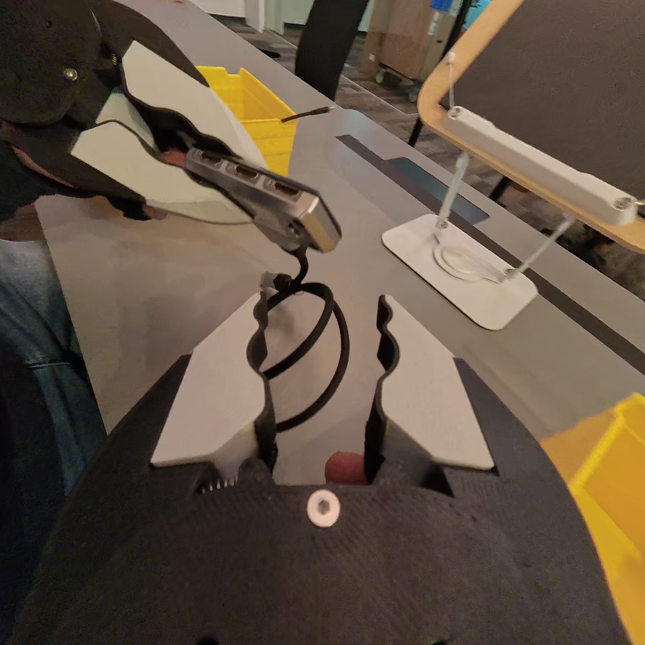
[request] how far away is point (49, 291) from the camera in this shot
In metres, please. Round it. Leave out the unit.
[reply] 0.32
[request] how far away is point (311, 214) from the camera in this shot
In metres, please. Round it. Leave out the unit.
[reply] 0.13
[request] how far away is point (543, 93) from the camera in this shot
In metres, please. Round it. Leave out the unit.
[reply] 0.28
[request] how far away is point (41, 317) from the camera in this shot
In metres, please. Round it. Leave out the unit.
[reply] 0.31
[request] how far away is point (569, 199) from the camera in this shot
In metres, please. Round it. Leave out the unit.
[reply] 0.27
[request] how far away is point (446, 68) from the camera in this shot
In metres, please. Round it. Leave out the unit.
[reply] 0.34
